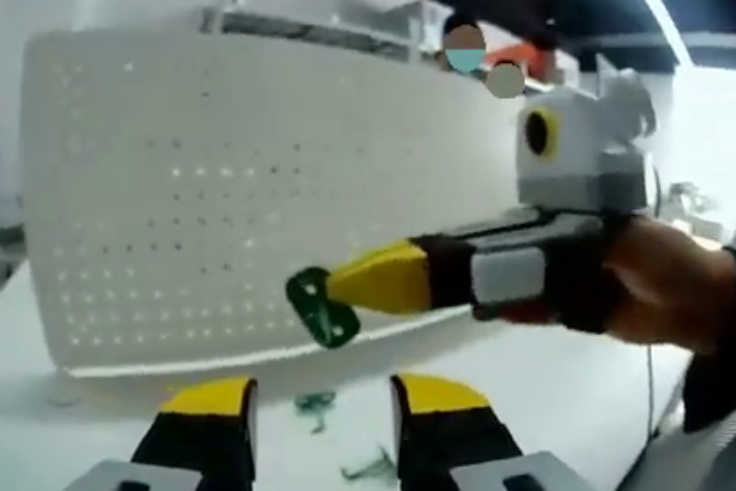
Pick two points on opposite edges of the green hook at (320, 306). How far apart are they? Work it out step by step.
Real size ≈ 4.1 cm
Opposite edges: (298, 273), (345, 343)
Size in pixels = √((345 - 298)² + (343 - 273)²) = 84 px
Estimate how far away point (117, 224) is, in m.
0.333
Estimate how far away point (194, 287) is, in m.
0.380
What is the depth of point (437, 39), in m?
2.884
